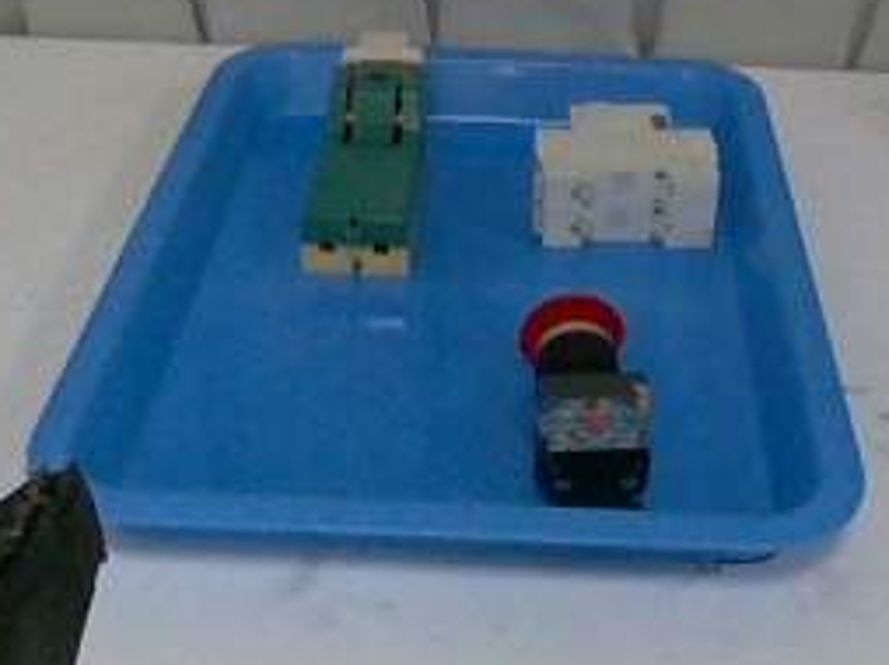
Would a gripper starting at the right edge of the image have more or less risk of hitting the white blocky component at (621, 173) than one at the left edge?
more
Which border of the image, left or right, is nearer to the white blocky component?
right
